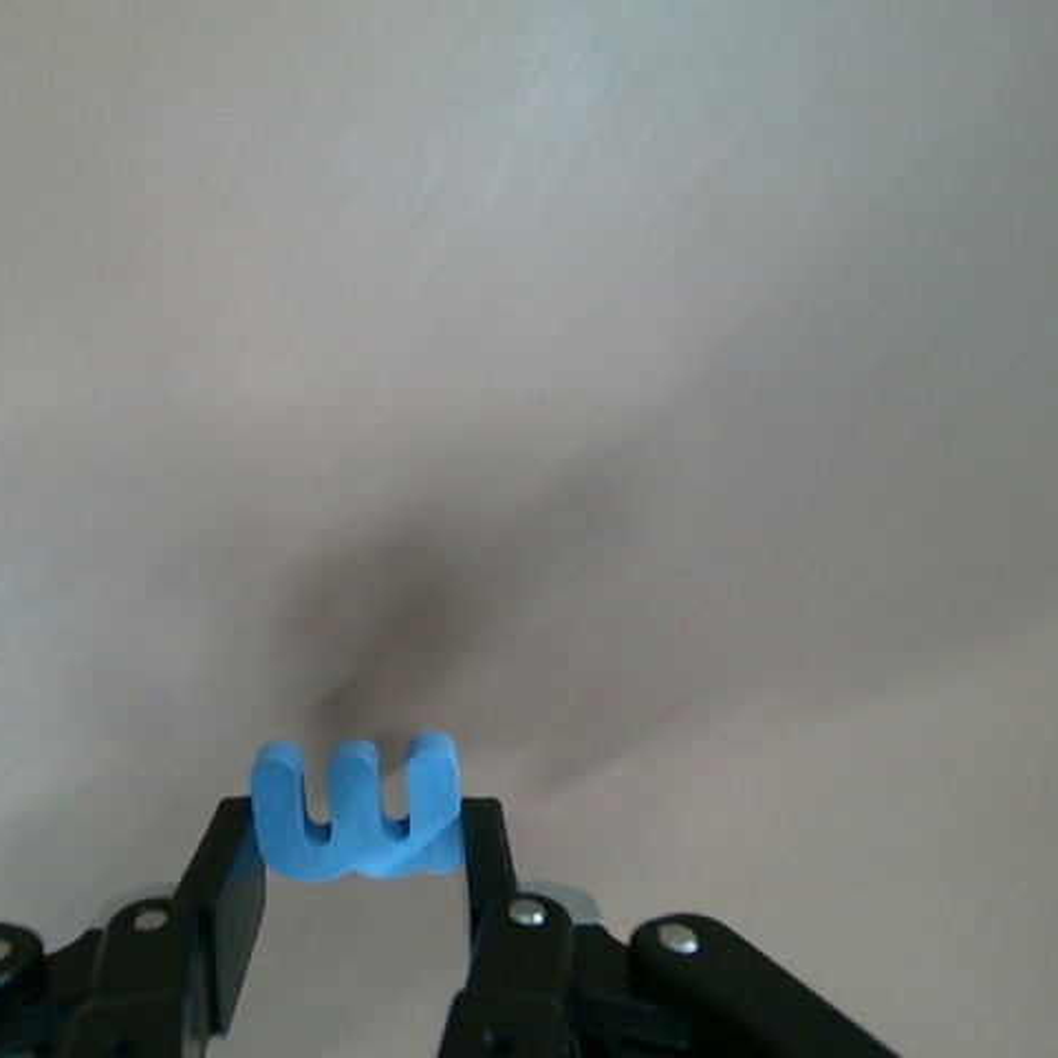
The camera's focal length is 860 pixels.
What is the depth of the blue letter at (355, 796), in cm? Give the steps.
Actual span ≈ 2.2 cm
Edge pixels: (352, 741), (360, 873)
Span in the image = √((360 − 352)² + (873 − 741)²) = 132 px
Distance = focal length × actual span / span in the image = 860 × 2.2 / 132 = 14.3 cm
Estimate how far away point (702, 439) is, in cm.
16.3
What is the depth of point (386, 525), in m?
0.165
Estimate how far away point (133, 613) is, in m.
0.167
